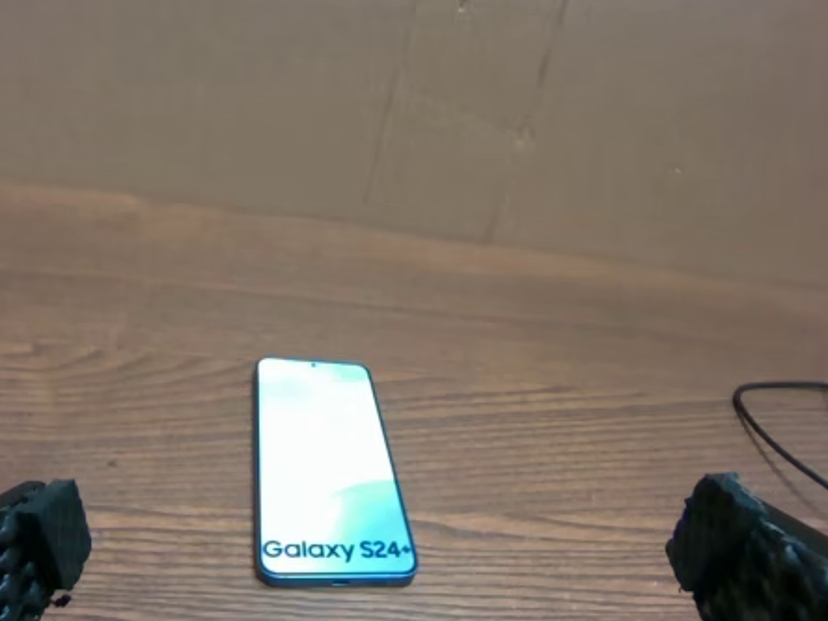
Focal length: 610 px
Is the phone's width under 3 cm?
no
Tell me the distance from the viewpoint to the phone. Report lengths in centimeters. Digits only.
28.9
